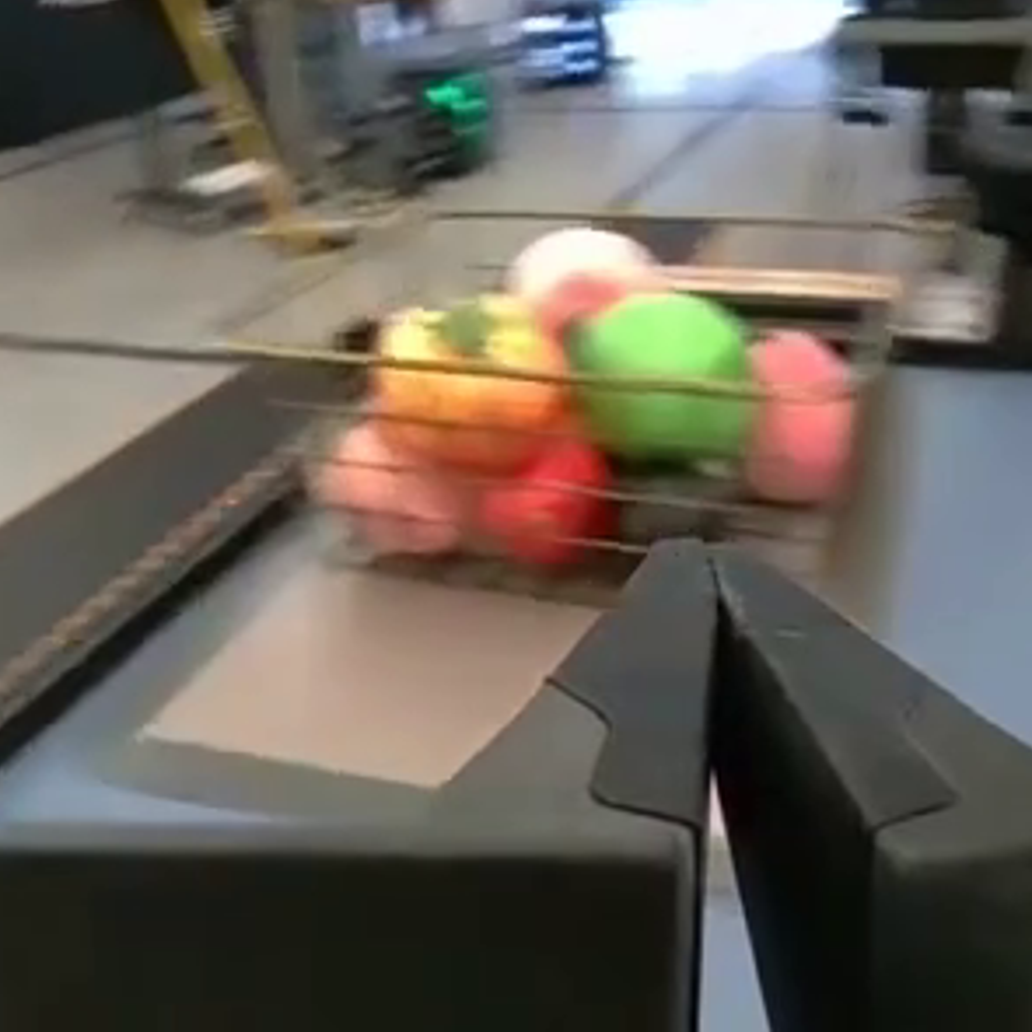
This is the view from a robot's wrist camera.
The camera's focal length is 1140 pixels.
Is the fruit at pixel (x=470, y=421) farther from or closer to the camera than the basket at pixel (x=813, y=278)? State which. -> Closer.
Is the fruit at pixel (x=470, y=421) narrow enough to fit between fingers with a 3 cm opening? (yes/no) -> No.
Horizontally in the photo, is the path from the fruit at pixel (x=470, y=421) to the basket at pixel (x=813, y=278) to the right or to the left? -> Right.
